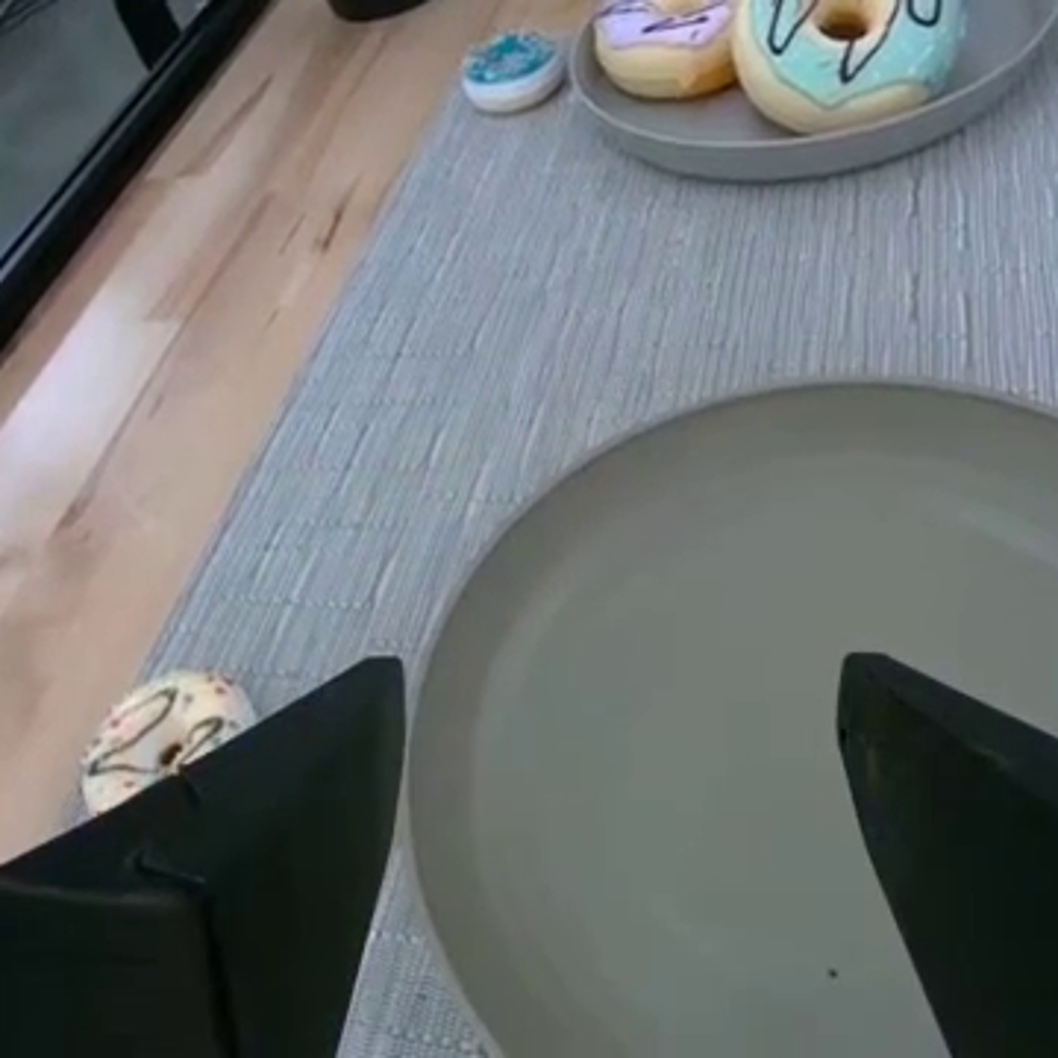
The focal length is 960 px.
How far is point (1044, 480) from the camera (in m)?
0.240
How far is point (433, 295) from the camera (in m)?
0.376
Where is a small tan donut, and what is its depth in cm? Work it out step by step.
Position in the image: (186, 709)
Opposite edges: (83, 771), (234, 686)
Span in the image = sqrt((234 - 83)^2 + (771 - 686)^2) = 173 px
Real span: about 4.5 cm
Depth = focal length * real span / span in the image = 960 * 4.5 / 173 = 25.0 cm
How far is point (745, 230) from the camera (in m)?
0.351
